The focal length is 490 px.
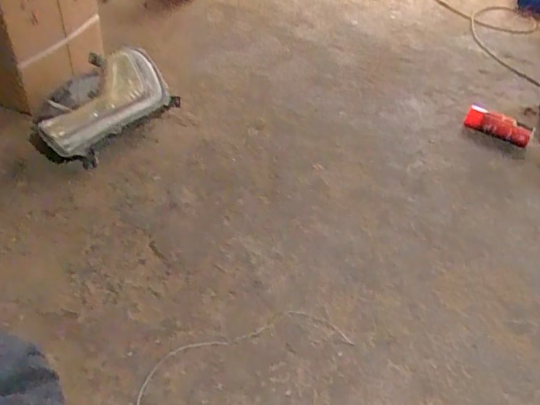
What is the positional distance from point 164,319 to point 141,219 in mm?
271

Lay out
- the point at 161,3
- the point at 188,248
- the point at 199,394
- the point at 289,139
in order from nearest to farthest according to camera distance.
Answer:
the point at 199,394 → the point at 188,248 → the point at 289,139 → the point at 161,3

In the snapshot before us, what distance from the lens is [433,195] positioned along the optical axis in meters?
1.358

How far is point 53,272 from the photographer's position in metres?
1.028

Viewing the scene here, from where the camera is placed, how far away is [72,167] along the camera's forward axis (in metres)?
1.219

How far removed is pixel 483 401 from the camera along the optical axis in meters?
0.957

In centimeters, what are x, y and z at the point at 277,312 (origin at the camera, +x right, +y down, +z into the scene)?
(1.6, 23.4, 104.4)

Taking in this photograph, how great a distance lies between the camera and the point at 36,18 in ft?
3.908

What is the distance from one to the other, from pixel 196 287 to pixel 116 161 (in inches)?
17.11

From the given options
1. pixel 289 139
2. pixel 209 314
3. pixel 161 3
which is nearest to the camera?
pixel 209 314

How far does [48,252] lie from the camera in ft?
3.482

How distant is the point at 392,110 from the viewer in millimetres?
1601

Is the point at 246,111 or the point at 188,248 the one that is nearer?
the point at 188,248

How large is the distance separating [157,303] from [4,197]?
48.7 cm

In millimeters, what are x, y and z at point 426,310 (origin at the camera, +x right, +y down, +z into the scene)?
(345, 237, 1084)

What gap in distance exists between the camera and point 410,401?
952 millimetres

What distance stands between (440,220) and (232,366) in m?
0.678

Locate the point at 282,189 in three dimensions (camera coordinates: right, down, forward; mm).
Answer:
(33, -35, 1304)

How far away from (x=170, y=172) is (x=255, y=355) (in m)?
0.534

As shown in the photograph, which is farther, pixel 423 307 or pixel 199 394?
pixel 423 307

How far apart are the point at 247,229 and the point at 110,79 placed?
0.547m

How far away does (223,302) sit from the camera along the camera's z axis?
1.041m

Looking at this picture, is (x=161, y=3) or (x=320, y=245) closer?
(x=320, y=245)
